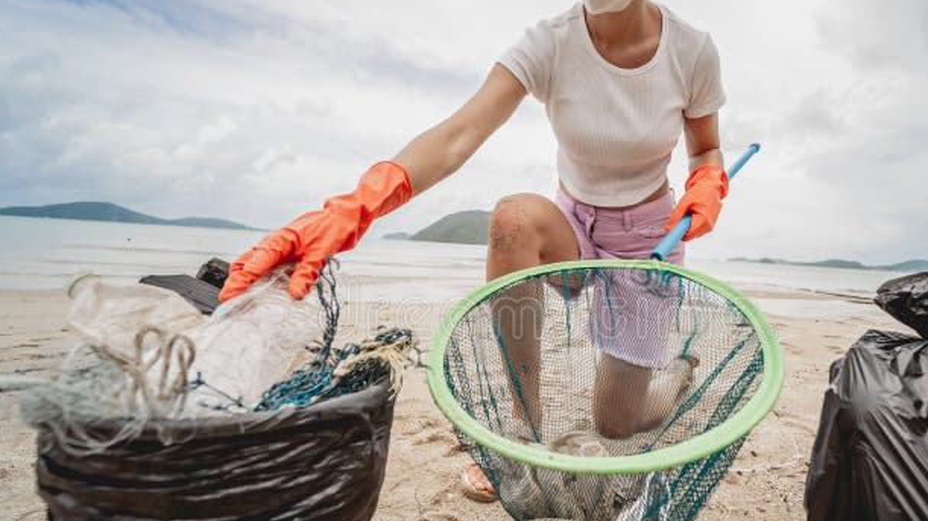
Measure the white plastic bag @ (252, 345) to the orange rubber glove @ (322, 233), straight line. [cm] The segment joining the white plastic bag @ (252, 345) and the orange rubber glove @ (322, 233) has a length of 15.6 centimeters.
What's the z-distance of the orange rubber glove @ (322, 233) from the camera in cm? The camera is separated from the orange rubber glove @ (322, 233) by 66.0 centimeters.
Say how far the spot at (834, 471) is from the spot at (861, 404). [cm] In the real scene, the spot at (834, 471) and the spot at (861, 404) are separated by 8.2 centimeters, point to point.
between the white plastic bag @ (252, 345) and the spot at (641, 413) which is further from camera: Of the white plastic bag @ (252, 345) and the spot at (641, 413), the one with the larger depth is the spot at (641, 413).
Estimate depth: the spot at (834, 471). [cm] The scene depth at the spot at (834, 471) is 66.2 centimeters.
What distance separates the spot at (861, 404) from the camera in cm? The distance from the camera to the spot at (861, 404) is 65.4 centimeters.
